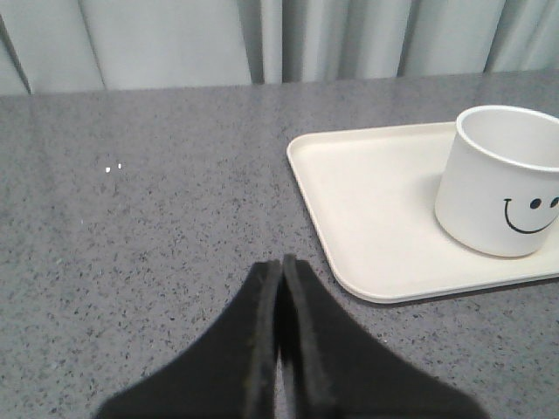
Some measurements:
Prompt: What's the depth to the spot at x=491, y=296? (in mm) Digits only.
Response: 307

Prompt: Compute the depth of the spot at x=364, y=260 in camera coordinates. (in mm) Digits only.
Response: 328

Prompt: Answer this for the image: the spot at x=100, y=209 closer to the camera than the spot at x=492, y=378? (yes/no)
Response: No

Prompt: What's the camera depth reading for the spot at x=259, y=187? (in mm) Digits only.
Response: 400

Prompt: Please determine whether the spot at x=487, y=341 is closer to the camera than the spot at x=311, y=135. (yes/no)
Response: Yes

